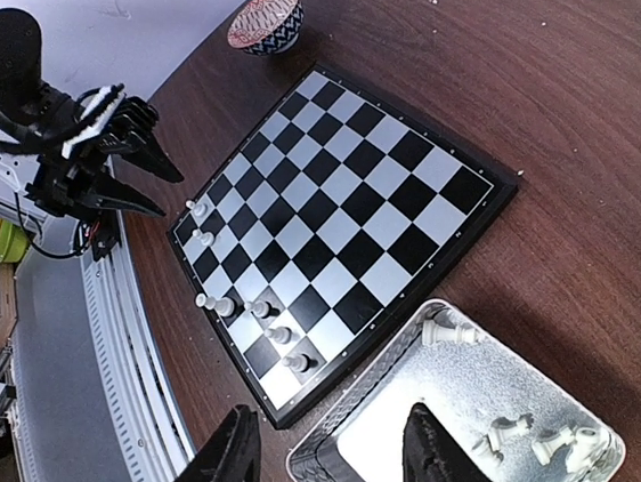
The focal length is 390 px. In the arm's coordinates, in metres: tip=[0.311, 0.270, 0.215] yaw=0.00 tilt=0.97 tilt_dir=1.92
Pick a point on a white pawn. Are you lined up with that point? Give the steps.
White pawn: pixel (546, 447)
Spot straight below the gripper: (453, 399)
Error right in the image ≈ 0.065 m
Error up in the image ≈ -0.042 m
Image right, in the arm's axes = (cos(yaw), sin(yaw)) = (cos(0.00), sin(0.00)) = (1.000, 0.000)
Image up, in the arm's axes = (-sin(yaw), cos(yaw)) = (0.000, 1.000)
Move = error right × image right + error up × image up = 0.065 × (1.000, 0.000) + (-0.042) × (0.000, 1.000) = (0.065, -0.042) m
New position = tip + move = (0.311, 0.270) + (0.065, -0.042) = (0.376, 0.228) m
Length of the move = √(0.065² + (-0.042)²) = 0.077 m
Lined up (within 0.02 m)? 0.077 ≥ 0.02, so no
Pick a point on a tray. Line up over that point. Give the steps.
Tray: pixel (472, 384)
Spot straight below the gripper: (453, 399)
Error right in the image ≈ 0.015 m
Error up in the image ≈ 0.010 m
Image right, in the arm's axes = (cos(yaw), sin(yaw)) = (cos(0.00), sin(0.00)) = (1.000, 0.000)
Image up, in the arm's axes = (-sin(yaw), cos(yaw)) = (0.000, 1.000)
Move = error right × image right + error up × image up = 0.015 × (1.000, 0.000) + 0.010 × (0.000, 1.000) = (0.015, 0.010) m
New position = tip + move = (0.311, 0.270) + (0.015, 0.010) = (0.326, 0.280) m
Length of the move = √(0.015² + 0.010²) = 0.018 m
Lined up before the move (within 0.02 m)? 0.018 < 0.02, so yes
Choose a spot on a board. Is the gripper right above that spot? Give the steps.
Board: pixel (346, 206)
Spot straight below the gripper: (453, 399)
Error right in the image ≈ -0.073 m
Error up in the image ≈ 0.169 m
Image right, in the arm's axes = (cos(yaw), sin(yaw)) = (cos(0.00), sin(0.00)) = (1.000, 0.000)
Image up, in the arm's axes = (-sin(yaw), cos(yaw)) = (0.000, 1.000)
Move = error right × image right + error up × image up = -0.073 × (1.000, 0.000) + 0.169 × (0.000, 1.000) = (-0.073, 0.169) m
New position = tip + move = (0.311, 0.270) + (-0.073, 0.169) = (0.238, 0.439) m
Length of the move = √((-0.073)² + 0.169²) = 0.184 m
Lined up (within 0.02 m)? 0.184 ≥ 0.02, so no
